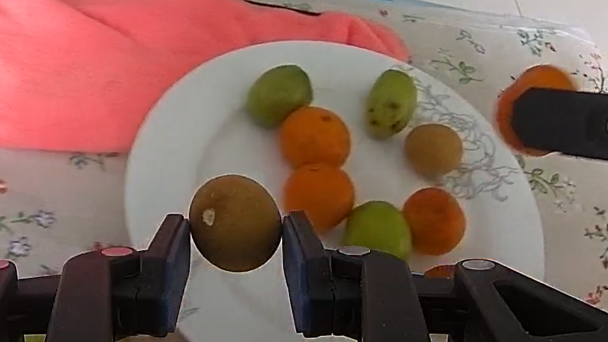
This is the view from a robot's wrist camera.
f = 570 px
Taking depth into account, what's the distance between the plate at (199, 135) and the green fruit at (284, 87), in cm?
4.8 cm.
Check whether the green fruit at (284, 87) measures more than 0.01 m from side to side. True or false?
True.
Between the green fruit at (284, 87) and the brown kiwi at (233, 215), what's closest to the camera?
The brown kiwi.
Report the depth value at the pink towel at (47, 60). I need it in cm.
27.7 cm.
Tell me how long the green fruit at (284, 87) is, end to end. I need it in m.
0.035 m.
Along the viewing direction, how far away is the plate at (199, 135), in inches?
10.9 in.
